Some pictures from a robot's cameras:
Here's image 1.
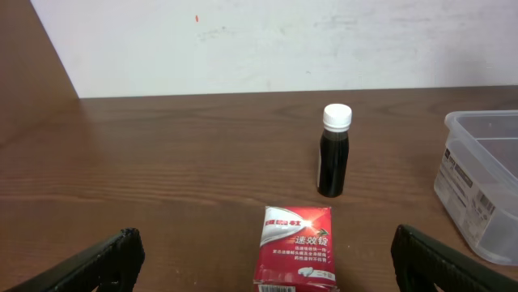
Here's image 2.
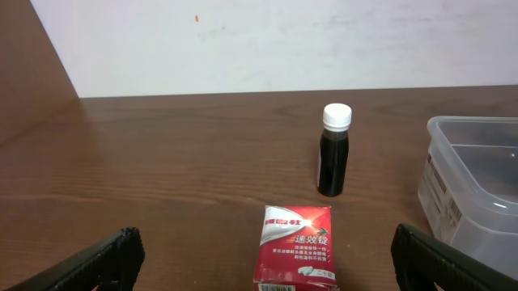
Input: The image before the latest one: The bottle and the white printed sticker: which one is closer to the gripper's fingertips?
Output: bottle
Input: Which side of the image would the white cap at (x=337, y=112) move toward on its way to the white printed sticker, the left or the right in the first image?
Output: right
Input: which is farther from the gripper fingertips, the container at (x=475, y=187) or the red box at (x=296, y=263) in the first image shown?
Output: container
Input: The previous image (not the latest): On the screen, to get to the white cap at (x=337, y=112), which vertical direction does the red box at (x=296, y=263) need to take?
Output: up
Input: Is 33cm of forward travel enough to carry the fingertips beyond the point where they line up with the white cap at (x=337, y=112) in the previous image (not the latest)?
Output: yes
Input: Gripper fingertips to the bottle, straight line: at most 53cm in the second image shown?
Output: yes
